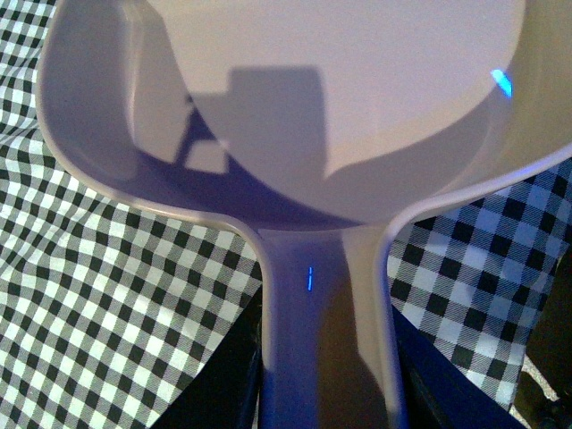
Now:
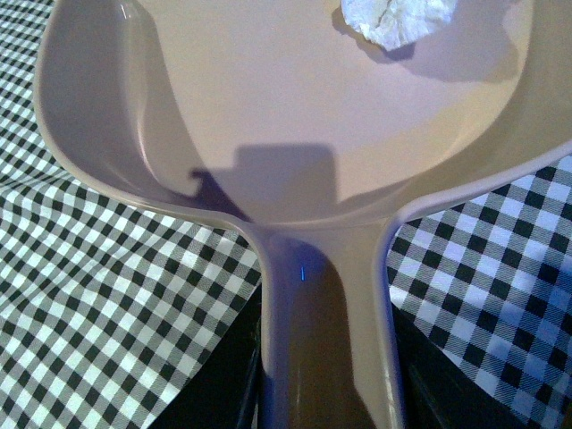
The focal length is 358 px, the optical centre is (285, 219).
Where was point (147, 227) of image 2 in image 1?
hidden
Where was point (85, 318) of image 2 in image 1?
[59, 285]
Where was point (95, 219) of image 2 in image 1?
[46, 182]
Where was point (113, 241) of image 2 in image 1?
[69, 203]
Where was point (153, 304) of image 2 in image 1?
[122, 261]
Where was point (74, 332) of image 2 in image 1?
[52, 300]
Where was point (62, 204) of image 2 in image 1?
[7, 171]
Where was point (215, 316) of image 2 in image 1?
[186, 265]
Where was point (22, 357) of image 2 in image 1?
[8, 330]
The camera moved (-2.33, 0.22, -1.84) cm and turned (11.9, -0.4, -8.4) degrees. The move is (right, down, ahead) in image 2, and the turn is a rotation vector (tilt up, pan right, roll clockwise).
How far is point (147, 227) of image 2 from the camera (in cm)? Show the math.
Match in image 1: hidden, so can't triangulate
Depth ≈ 28.8 cm
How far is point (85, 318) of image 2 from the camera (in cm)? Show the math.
Match in image 1: (59, 285)
Lens distortion: small
Without the rotation = (59, 285) rotated by (-11.9, 0.4, 8.4) degrees = (38, 329)
Parallax in x = 38 - 85 = -47 px
Pixels from centre = 38 - 285 = -247 px
Depth = (focal length · move right - pixels from centre · move ahead) / parallax = (358 · (-2.33) - (-247) · (-1.84)) / (-47) = (-834.14 - 454.48) / (-47) = -1288.62 / (-47) = 27.4 cm
